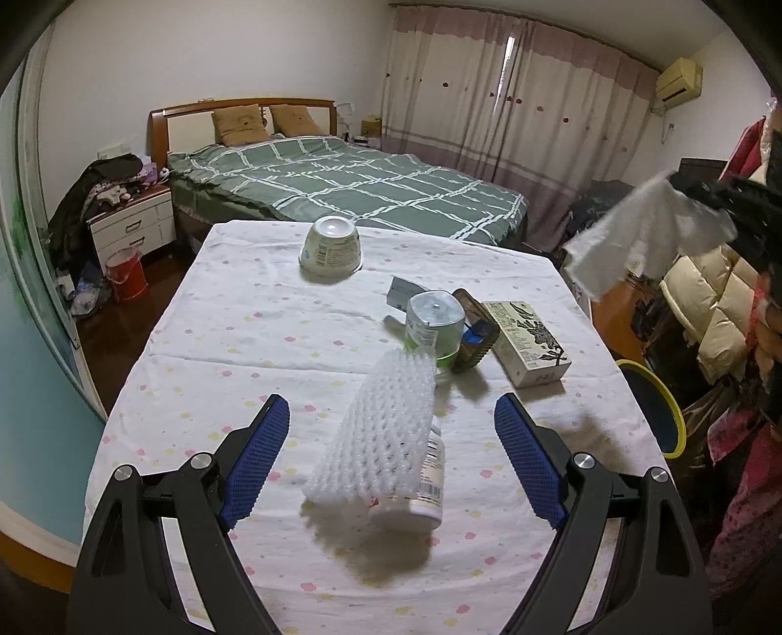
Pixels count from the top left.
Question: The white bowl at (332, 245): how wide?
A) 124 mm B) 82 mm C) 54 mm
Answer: B

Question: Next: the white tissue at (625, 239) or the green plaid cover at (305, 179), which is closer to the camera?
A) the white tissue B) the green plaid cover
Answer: A

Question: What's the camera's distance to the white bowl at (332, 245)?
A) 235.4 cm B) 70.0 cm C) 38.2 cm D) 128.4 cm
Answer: C

